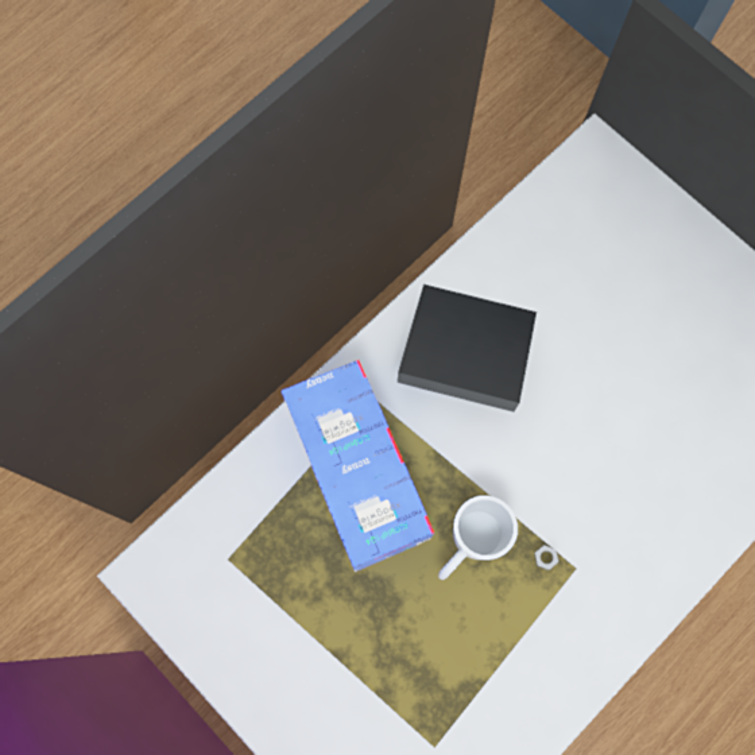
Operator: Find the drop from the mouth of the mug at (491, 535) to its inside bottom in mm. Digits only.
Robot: 75
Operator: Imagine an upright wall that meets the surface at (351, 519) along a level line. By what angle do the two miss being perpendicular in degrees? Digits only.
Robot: 0
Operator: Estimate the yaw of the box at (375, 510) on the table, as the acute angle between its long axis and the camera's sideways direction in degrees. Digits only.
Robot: 67
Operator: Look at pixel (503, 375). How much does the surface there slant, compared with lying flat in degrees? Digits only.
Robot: 20
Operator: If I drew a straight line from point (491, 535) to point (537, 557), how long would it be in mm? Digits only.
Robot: 61
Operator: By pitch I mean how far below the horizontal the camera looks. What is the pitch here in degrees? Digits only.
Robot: 75
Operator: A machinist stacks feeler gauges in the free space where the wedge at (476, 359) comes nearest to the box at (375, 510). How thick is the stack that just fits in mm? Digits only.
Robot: 42
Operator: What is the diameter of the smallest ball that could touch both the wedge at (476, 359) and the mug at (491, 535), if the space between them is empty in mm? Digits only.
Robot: 128
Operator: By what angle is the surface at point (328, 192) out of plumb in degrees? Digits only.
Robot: 0
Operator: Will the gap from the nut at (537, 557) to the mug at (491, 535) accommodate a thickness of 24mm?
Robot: Yes
